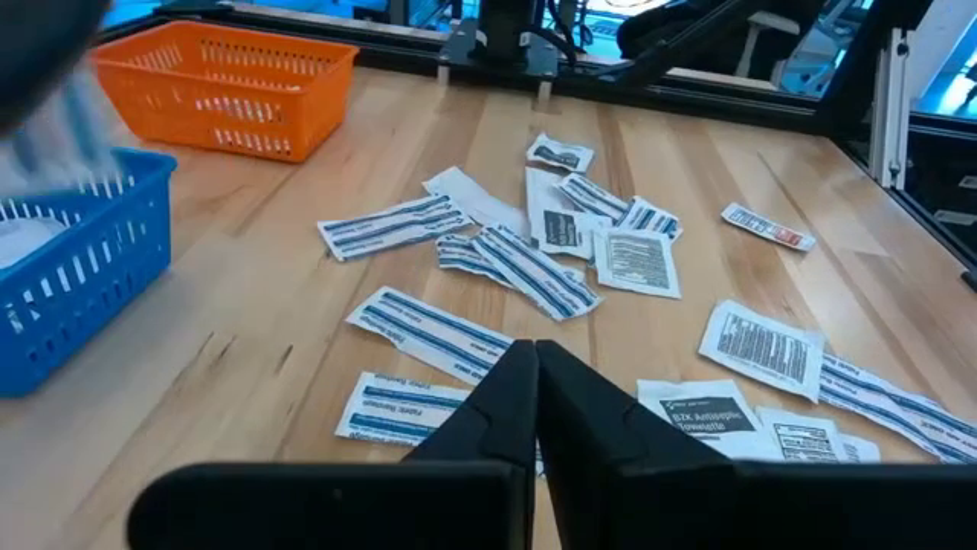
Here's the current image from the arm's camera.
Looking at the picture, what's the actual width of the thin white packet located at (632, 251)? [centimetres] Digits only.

4.9

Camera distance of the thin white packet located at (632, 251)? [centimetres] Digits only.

30.1

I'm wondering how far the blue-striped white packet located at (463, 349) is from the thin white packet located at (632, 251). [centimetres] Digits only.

13.1

